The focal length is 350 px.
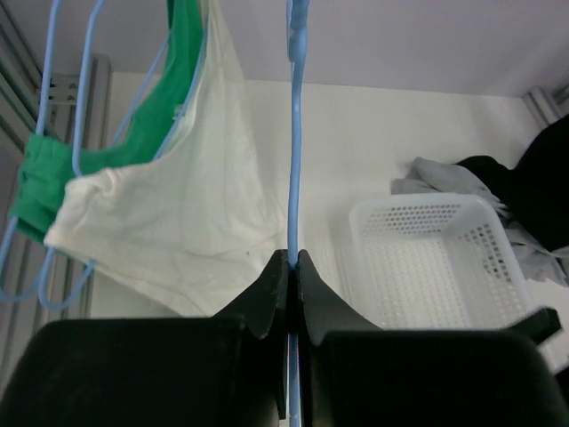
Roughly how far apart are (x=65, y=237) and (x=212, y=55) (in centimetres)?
25.6

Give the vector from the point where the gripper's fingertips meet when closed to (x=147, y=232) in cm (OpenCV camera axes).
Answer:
(-12.1, -0.3, 14.3)

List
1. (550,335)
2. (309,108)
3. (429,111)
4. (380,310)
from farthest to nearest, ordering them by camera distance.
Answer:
(429,111) > (309,108) > (380,310) > (550,335)

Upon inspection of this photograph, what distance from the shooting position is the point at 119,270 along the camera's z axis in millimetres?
263

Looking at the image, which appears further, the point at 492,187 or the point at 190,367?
the point at 492,187

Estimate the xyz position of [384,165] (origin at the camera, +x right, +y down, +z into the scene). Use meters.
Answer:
(0.195, -0.100, 0.711)

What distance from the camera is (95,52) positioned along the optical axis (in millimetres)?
636

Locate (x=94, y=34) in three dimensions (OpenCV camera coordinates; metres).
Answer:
(-0.342, -0.316, 0.604)

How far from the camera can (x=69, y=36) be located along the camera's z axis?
1.976 feet

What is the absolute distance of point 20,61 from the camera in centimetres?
59.3

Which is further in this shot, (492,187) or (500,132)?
(500,132)

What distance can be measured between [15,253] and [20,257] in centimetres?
1.2

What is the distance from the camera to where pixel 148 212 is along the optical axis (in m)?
0.28

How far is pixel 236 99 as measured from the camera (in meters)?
0.44

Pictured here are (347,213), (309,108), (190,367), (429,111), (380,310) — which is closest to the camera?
(190,367)

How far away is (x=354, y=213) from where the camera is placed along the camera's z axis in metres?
0.53

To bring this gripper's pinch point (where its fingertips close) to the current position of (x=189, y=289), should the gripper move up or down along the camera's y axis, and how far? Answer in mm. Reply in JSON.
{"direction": "down", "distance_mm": 63}

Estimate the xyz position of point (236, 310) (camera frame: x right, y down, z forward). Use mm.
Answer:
(-13, 23, 85)

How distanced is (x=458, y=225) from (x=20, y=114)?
0.65m

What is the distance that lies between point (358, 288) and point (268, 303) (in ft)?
1.71

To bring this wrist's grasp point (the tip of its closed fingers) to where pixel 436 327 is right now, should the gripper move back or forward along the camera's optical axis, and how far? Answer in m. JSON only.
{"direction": "back", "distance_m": 0.116}

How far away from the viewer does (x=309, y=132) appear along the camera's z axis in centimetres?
70.9

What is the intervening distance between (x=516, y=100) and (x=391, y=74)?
0.38 m

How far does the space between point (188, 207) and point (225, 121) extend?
11.7 centimetres

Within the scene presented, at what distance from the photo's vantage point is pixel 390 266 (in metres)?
0.61

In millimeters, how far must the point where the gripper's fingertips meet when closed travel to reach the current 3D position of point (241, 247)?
365

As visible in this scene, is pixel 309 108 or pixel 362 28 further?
pixel 309 108
